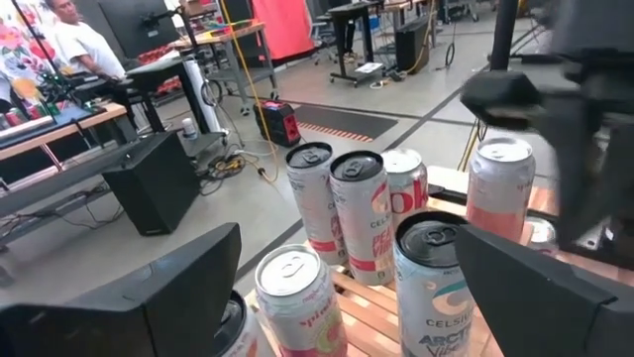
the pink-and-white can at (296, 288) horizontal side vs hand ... Left
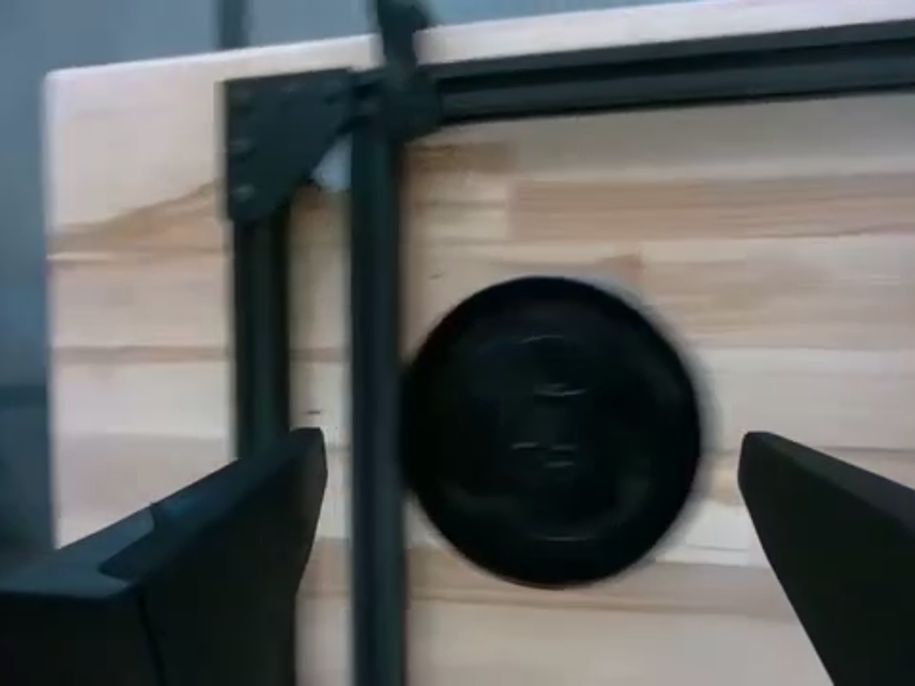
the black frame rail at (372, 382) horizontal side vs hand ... Left
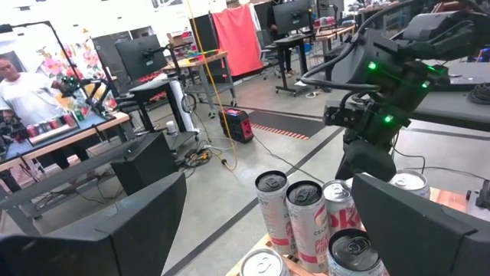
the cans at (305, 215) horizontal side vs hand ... Right
